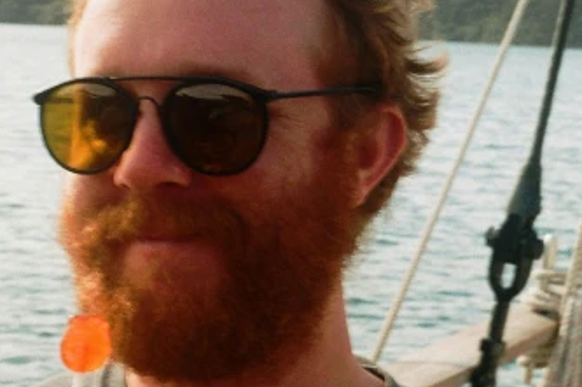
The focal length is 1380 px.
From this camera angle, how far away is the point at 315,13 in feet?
5.31

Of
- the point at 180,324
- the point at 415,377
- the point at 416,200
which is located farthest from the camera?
the point at 416,200

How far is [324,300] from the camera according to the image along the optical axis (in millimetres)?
1600

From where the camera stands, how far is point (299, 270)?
1533 millimetres

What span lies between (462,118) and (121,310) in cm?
6651

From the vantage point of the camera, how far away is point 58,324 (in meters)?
19.8

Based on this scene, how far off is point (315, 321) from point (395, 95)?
13.5 inches

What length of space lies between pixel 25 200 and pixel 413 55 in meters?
30.6

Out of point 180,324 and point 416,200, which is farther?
point 416,200

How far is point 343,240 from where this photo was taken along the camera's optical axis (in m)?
1.64

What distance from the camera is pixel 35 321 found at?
19.7 m

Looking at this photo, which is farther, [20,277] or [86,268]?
[20,277]

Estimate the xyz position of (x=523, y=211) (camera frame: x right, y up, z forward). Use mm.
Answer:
(596, -44, 3595)

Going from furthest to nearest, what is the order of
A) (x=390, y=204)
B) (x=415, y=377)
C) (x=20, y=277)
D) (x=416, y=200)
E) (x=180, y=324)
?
(x=416, y=200)
(x=20, y=277)
(x=415, y=377)
(x=390, y=204)
(x=180, y=324)

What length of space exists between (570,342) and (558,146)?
169 feet

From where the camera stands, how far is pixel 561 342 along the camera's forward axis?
3.66 metres

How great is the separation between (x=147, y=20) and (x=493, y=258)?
2.09 meters

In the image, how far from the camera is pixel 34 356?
1780 centimetres

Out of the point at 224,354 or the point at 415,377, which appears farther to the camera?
the point at 415,377

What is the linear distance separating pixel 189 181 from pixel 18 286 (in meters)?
21.1

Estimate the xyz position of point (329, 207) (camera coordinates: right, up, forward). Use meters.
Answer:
(0.04, -0.02, 1.60)

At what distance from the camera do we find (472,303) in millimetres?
22209

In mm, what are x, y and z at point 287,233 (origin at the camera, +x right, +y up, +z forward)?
(-4, -45, 1540)
